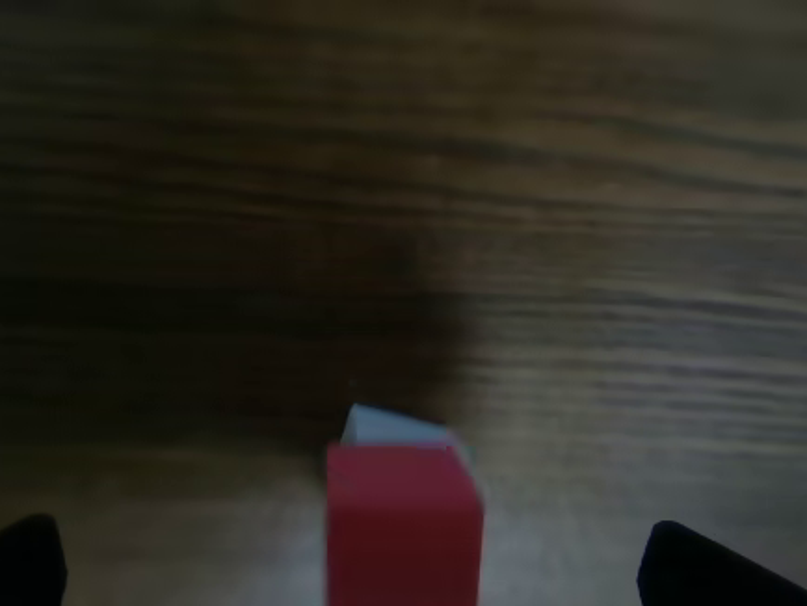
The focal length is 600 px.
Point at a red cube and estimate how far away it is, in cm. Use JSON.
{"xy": [404, 500], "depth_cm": 9.7}
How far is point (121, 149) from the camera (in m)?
0.134
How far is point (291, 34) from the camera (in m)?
0.132
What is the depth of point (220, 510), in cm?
15.0
